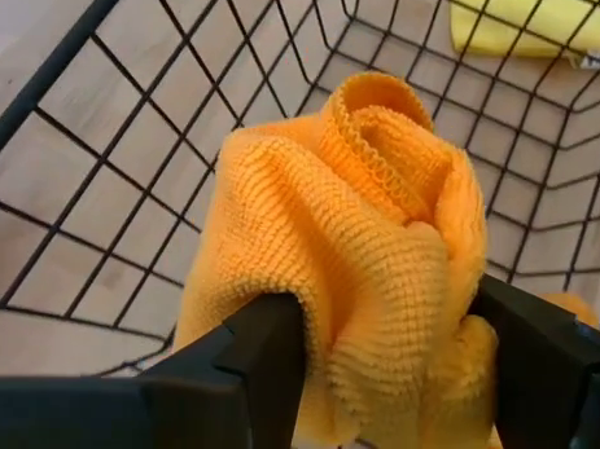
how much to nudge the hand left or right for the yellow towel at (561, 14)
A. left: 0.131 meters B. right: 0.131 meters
B
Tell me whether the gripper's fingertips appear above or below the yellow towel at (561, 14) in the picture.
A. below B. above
A
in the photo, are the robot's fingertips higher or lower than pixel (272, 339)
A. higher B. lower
A
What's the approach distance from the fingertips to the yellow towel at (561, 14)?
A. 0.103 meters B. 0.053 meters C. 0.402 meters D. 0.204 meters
D
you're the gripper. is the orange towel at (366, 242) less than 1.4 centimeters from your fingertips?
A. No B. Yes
A
